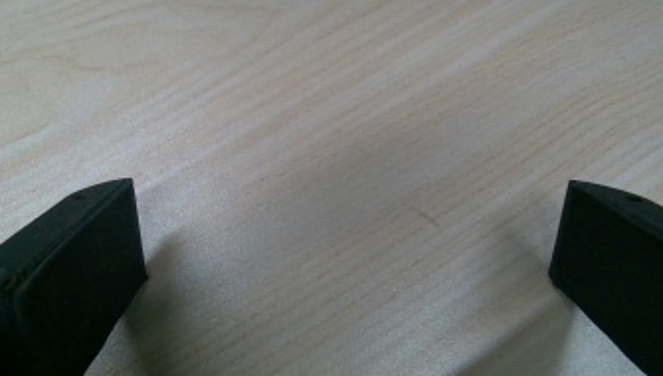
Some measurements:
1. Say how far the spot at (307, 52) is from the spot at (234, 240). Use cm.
8.1 cm
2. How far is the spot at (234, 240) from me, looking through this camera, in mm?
133 mm
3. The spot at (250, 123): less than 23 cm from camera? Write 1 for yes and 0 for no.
1
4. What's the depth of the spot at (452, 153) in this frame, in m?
0.151 m
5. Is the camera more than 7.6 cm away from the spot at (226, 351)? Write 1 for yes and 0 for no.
1
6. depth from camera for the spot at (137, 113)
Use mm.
152 mm
